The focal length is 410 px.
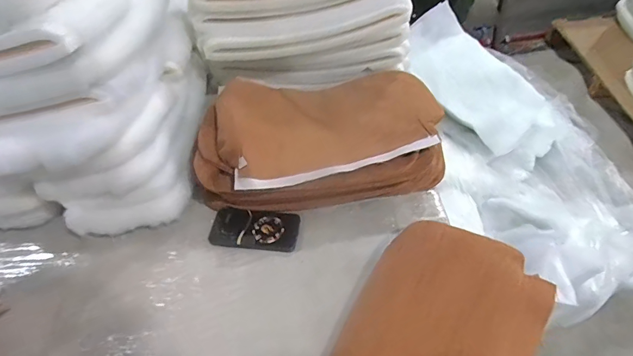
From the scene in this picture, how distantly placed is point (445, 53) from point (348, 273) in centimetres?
94.4

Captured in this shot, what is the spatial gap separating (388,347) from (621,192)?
1144 mm

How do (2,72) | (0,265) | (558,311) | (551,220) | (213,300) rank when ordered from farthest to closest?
(558,311) > (551,220) > (0,265) > (213,300) > (2,72)

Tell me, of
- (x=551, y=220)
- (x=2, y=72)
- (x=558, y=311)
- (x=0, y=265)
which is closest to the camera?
(x=2, y=72)

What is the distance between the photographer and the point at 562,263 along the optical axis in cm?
104.9

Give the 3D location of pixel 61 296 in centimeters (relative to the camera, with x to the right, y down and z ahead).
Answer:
(-44.9, 20.9, 71.8)

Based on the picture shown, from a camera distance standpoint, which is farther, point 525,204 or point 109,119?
point 525,204

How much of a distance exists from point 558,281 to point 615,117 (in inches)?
47.24

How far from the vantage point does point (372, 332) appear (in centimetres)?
58.8

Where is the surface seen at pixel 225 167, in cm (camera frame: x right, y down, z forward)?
(-16.6, -1.8, 74.6)

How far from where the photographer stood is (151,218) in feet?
2.532

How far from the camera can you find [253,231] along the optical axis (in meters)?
0.771

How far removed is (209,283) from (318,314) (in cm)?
19.3

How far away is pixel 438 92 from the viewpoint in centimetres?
138.4

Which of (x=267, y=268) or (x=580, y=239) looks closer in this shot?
(x=267, y=268)

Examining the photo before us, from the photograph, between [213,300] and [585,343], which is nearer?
[213,300]

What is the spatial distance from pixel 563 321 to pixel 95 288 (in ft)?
4.165

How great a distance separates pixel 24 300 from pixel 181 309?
11.41 inches

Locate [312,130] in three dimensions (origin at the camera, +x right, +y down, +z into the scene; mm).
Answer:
(-8, -97, 843)

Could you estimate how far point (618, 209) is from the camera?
4.192 feet

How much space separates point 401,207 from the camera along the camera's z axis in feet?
2.590

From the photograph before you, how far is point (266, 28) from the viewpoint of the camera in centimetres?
89.1

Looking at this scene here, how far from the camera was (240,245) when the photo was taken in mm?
753
